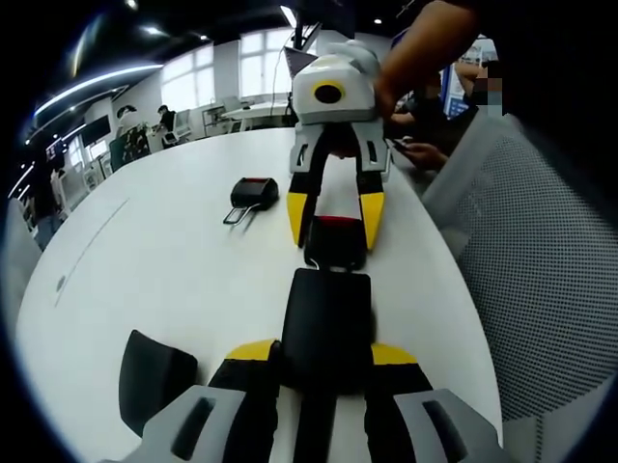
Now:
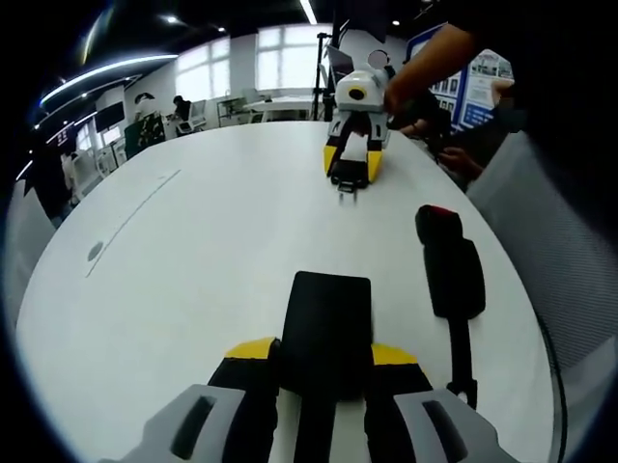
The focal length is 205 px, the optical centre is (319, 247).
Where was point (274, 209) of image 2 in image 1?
[171, 240]
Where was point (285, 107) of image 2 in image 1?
[265, 113]
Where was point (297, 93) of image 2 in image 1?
[280, 97]
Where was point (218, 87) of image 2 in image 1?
[203, 95]
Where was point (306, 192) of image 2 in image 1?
[207, 216]
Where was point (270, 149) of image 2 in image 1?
[207, 166]
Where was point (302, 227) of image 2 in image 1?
[183, 261]
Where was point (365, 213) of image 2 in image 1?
[254, 239]
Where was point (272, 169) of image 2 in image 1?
[194, 190]
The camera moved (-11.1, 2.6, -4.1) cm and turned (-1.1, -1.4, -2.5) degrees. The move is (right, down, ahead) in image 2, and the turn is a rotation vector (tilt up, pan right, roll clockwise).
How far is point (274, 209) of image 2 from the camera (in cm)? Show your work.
Match in image 1: (171, 240)
Lens distortion: too large to triangulate
Depth: about 23.4 cm
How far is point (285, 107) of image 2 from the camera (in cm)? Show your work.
Match in image 1: (265, 113)
Lens distortion: too large to triangulate
Depth: about 148.9 cm
